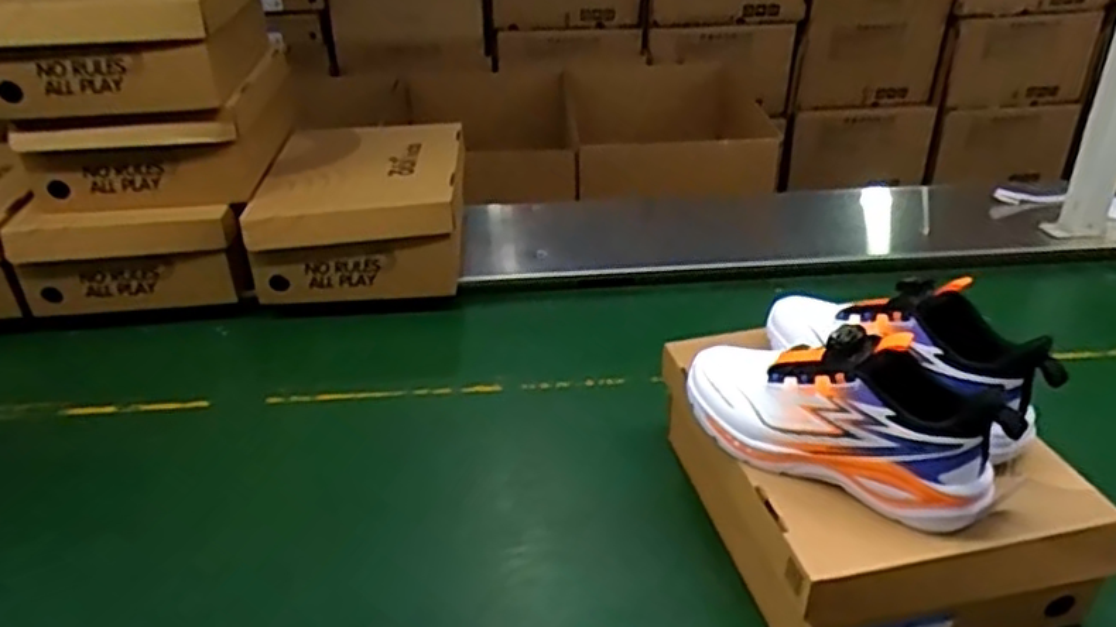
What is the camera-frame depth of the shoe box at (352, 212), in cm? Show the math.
Opposite edges: (239, 217), (463, 215)
Real span across the view: about 30.8 cm
Apparent span = sqrt((463 - 239)^2 + (217 - 215)^2) = 224 px
Focal length: about 840 px
Depth = focal length * real span / apparent span = 840 * 30.8 / 224 = 115.5 cm
